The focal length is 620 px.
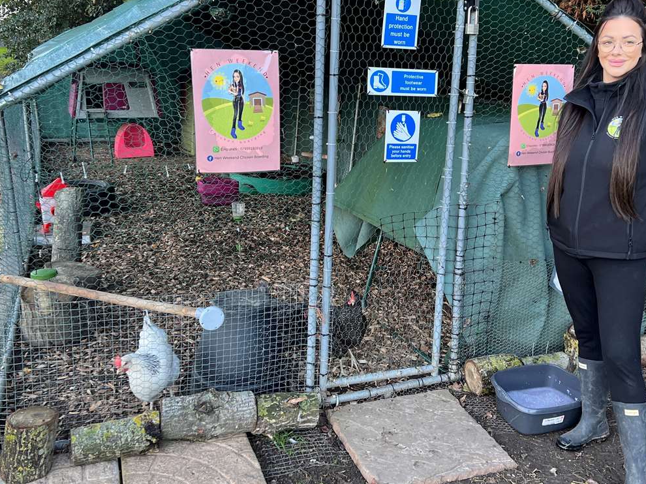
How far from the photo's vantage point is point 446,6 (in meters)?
3.89

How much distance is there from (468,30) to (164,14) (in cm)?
153

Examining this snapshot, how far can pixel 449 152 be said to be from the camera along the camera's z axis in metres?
3.42

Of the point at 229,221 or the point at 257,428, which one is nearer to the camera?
the point at 257,428

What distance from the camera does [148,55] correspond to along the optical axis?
15.4ft

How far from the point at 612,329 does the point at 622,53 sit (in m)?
1.15

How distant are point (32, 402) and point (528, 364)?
2.76m

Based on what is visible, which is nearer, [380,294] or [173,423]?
[173,423]

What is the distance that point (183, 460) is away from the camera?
300cm

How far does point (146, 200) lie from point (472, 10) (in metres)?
4.72

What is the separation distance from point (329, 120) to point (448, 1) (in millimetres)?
1433

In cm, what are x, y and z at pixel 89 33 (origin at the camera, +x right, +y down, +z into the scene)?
(-153, -137, 414)

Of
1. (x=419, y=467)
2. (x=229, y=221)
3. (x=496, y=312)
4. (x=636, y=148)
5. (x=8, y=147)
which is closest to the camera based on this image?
(x=636, y=148)

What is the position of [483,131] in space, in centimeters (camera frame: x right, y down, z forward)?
(103, -71, 389)

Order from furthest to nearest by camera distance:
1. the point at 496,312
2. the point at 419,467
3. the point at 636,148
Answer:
the point at 496,312 > the point at 419,467 > the point at 636,148

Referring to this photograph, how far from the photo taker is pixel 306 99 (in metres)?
6.54

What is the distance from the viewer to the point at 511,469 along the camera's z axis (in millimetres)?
2999

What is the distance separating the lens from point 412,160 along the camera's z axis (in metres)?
3.28

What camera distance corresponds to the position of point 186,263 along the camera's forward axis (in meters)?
5.45

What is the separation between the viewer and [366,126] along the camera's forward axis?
6057mm

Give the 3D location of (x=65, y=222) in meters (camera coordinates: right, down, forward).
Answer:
(-2.08, -0.17, 5.21)

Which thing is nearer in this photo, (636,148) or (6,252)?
(636,148)

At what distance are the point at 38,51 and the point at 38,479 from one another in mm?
5282
